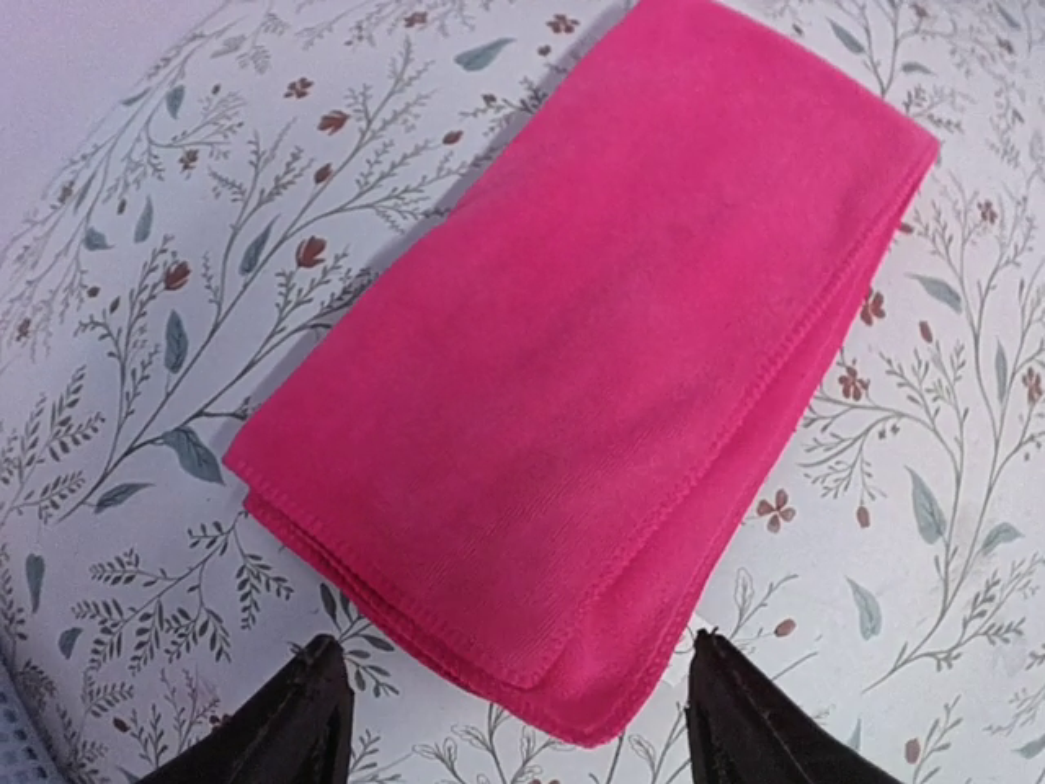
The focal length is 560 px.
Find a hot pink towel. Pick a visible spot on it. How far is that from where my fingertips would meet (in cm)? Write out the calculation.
Where the fingertips would meet: pixel (519, 665), depth ≈ 9.4 cm
Hot pink towel: pixel (524, 448), depth ≈ 17.3 cm
Ahead = object depth − fingertip depth = 17.3 − 9.4 = 7.9 cm
Right of the fingertips ≈ 0.2 cm
Down from the fingertips ≈ -3.2 cm
Straight-line distance = √(ahead² + right² + down²) = √(7.9² + 0.2² + (-3.2)²) = 8.5 cm
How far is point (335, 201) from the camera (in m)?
0.228
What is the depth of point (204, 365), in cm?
21.3
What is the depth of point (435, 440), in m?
0.176
